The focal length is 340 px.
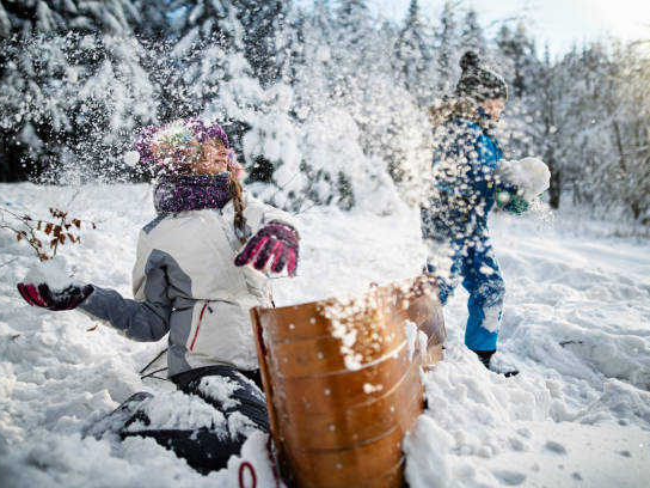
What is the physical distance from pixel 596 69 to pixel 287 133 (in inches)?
771

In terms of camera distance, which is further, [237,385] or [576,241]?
[576,241]

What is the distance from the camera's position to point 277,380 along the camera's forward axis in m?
1.11

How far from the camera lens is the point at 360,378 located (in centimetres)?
103

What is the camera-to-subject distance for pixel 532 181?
7.50 feet

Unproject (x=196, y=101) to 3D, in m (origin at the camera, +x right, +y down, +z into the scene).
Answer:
(-1.92, -2.14, 5.18)

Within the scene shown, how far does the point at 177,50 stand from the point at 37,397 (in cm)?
644

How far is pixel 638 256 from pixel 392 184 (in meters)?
5.58

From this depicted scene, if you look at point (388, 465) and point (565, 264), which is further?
point (565, 264)

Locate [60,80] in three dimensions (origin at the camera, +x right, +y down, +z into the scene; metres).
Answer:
(-4.63, -2.86, 6.13)

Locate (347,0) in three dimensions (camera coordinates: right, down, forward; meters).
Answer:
(0.96, -10.41, 14.60)

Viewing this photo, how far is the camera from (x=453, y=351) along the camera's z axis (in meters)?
2.32

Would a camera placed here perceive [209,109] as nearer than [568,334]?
No

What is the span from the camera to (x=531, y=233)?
9931 millimetres

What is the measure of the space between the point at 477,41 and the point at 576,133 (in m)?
7.25

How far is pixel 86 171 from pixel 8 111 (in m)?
2.68

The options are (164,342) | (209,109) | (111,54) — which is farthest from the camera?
(111,54)

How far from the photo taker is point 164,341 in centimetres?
296

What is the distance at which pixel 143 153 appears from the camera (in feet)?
6.50

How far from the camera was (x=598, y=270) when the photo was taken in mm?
4929

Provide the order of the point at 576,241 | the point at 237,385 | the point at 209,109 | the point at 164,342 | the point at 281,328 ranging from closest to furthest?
the point at 281,328
the point at 237,385
the point at 164,342
the point at 209,109
the point at 576,241

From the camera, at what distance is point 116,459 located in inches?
47.8

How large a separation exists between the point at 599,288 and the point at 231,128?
5.53 meters
